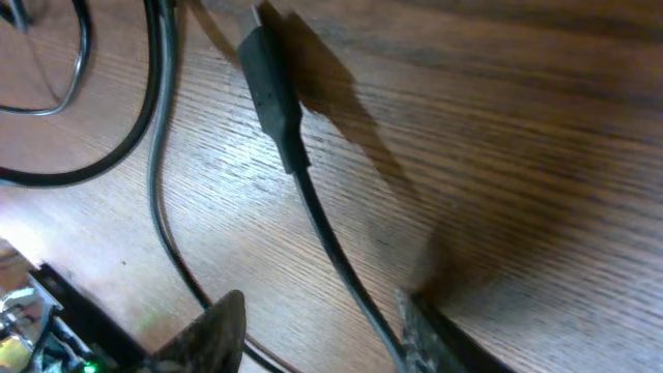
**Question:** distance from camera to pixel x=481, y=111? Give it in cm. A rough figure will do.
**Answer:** 6 centimetres

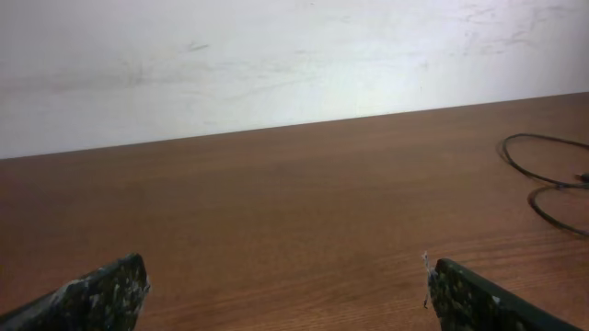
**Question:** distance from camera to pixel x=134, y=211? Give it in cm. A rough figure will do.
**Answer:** 40 centimetres

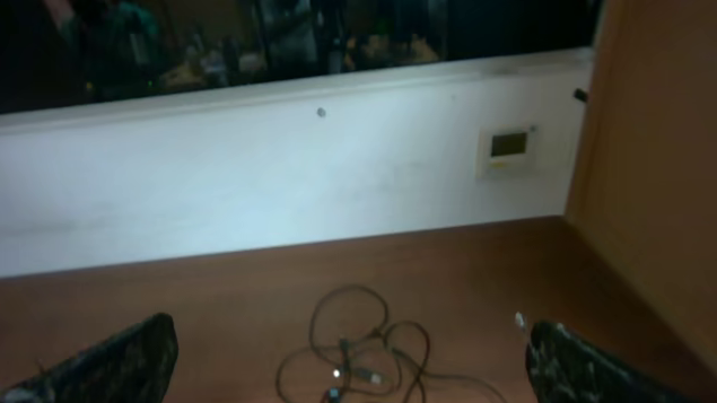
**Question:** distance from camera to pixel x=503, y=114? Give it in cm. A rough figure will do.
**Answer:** 81 centimetres

